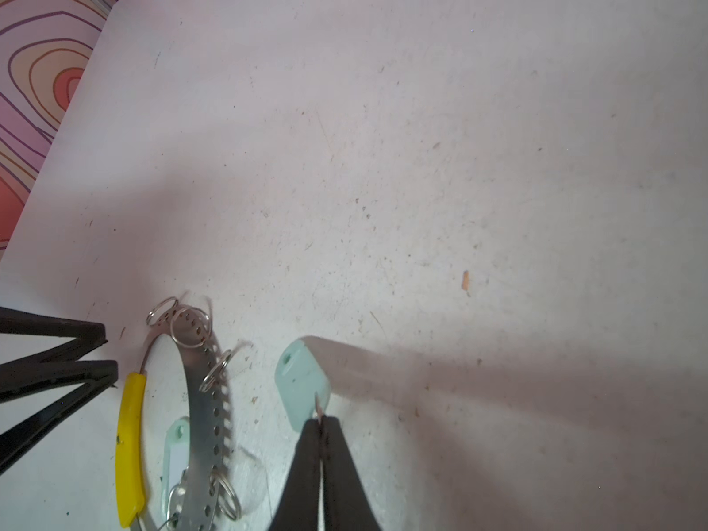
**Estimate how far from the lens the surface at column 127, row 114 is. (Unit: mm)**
Approx. 329mm

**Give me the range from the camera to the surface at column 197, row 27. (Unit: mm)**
Approx. 305mm

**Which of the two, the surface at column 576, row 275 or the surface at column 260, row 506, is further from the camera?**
The surface at column 260, row 506

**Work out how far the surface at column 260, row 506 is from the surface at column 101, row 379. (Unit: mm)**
Approx. 117mm

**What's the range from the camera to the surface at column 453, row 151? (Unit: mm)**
Approx. 140mm

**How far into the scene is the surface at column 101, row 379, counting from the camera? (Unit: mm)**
Approx. 159mm

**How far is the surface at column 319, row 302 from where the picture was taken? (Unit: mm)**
Approx. 147mm

